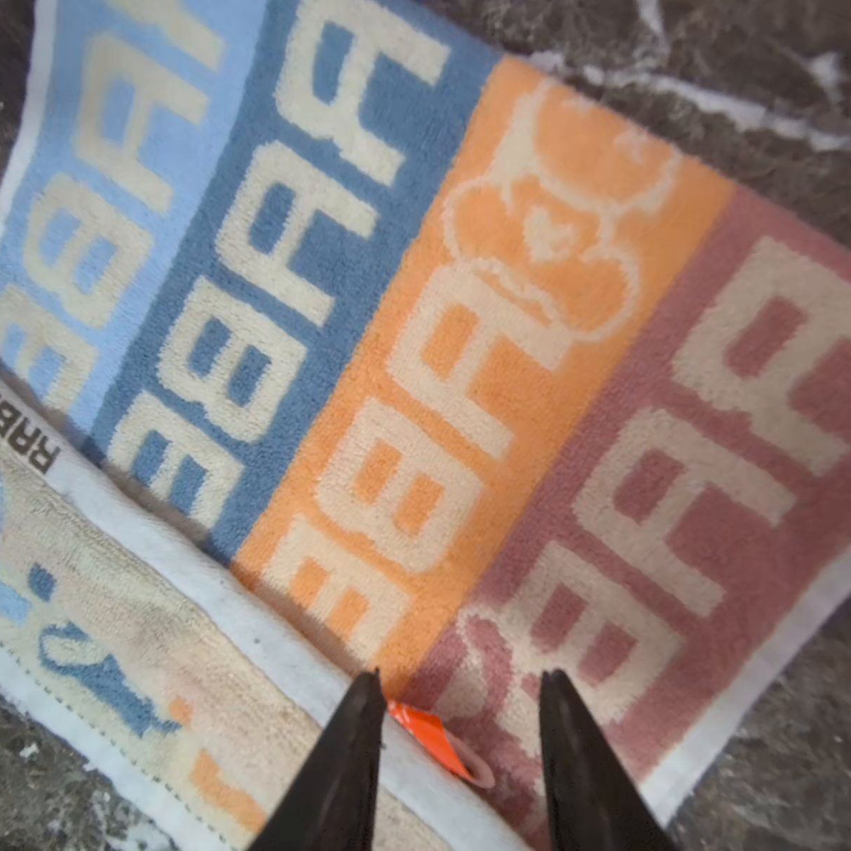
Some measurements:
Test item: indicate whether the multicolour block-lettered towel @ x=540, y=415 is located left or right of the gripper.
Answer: Right.
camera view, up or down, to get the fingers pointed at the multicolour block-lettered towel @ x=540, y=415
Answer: Up.
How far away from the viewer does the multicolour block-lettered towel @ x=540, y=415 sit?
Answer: 12.5 cm.
